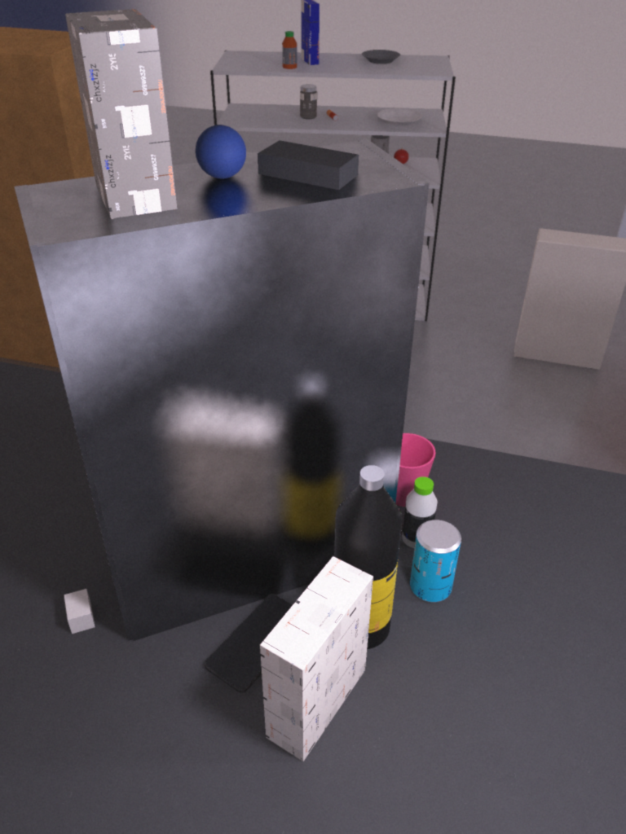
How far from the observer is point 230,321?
2.756 ft

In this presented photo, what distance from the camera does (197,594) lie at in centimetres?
109.4

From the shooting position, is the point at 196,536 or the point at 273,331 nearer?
the point at 273,331

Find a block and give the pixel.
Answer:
(79, 611)

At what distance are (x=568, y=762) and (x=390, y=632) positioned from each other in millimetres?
291

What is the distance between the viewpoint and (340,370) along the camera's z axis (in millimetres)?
947

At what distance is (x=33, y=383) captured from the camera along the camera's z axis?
160.7 centimetres

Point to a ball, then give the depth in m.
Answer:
(220, 151), 0.806 m

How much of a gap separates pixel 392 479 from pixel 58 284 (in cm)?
57.3

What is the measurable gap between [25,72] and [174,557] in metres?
1.758

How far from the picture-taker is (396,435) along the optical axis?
1.059 meters

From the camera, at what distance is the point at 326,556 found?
1.161m

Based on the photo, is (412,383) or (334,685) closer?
(334,685)

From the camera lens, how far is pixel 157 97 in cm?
70.6

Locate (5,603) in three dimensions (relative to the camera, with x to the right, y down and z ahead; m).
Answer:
(-0.476, 0.289, 1.152)

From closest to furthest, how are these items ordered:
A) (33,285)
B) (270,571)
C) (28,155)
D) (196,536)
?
1. (196,536)
2. (270,571)
3. (28,155)
4. (33,285)

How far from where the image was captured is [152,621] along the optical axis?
42.99 inches

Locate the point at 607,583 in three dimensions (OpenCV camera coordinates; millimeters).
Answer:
(471, 266, 1189)

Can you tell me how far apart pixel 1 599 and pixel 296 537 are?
18.72 inches
